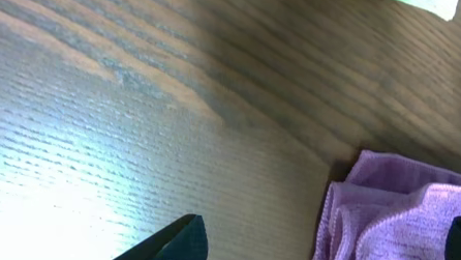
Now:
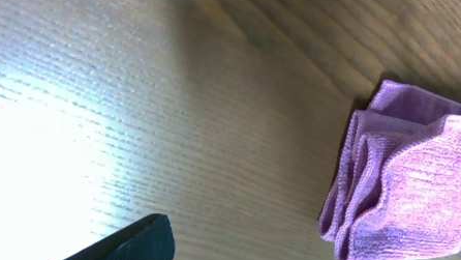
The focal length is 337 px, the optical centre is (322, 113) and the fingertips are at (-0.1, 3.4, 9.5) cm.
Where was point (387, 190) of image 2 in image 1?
out of view
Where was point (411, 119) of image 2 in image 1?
[393, 189]
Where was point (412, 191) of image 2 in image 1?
out of view
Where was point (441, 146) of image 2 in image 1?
[427, 217]
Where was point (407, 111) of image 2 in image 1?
[389, 180]
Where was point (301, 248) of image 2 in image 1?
out of view
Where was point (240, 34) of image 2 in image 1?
[218, 119]
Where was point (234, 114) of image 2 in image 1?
[216, 198]
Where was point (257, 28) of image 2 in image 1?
[235, 111]
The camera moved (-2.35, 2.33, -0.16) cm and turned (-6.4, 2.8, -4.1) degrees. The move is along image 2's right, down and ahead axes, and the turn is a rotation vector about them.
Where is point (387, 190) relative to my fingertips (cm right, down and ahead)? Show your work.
In image 1: out of view, so can't triangulate
Estimated depth ≈ 22.9 cm
Right of the camera = (x - centre x) · depth / focal length = (387 - 322) · 22.9 / 337 = 4.4 cm
Down from the camera = (y - centre y) · depth / focal length = (190 - 113) · 22.9 / 337 = 5.2 cm
Offset = (right, down, depth) - fingertips = (4.4, 5.2, 22.9) - (-0.1, 3.4, 9.5) = (4.5, 1.8, 13.4) cm
Would closing now pinch that exact spot? no
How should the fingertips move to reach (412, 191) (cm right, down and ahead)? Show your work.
In image 1: out of view, so can't triangulate
Estimated depth ≈ 24.3 cm
Right of the camera = (x - centre x) · depth / focal length = (412 - 322) · 24.3 / 337 = 6.5 cm
Down from the camera = (y - centre y) · depth / focal length = (191 - 113) · 24.3 / 337 = 5.6 cm
Offset = (right, down, depth) - fingertips = (6.5, 5.6, 24.3) - (-0.1, 3.4, 9.5) = (6.6, 2.2, 14.8) cm
Would closing now pinch that exact spot? no
